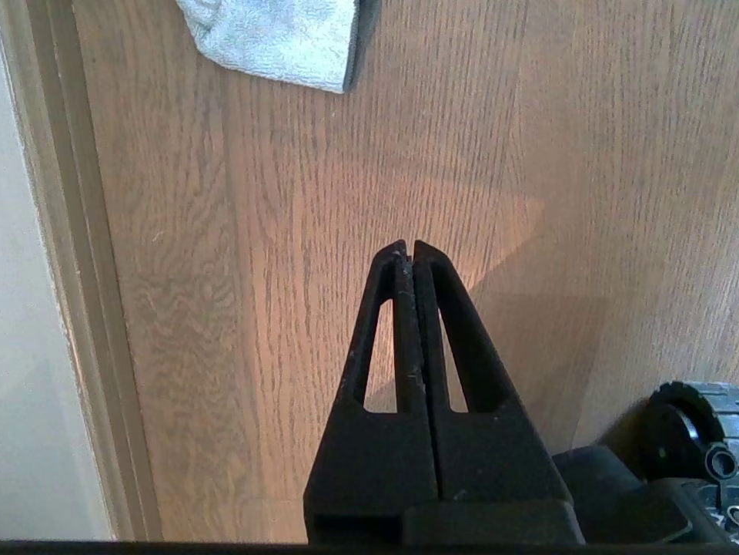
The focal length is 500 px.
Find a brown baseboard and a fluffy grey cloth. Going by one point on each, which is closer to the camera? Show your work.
Brown baseboard: at (87, 313), depth: about 45.7 cm
Fluffy grey cloth: at (279, 39), depth: about 40.0 cm
Comparison: 40.0 < 45.7
Closer to the camera: fluffy grey cloth
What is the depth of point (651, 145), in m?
0.450
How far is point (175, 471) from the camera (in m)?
0.615
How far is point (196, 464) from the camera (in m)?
0.610
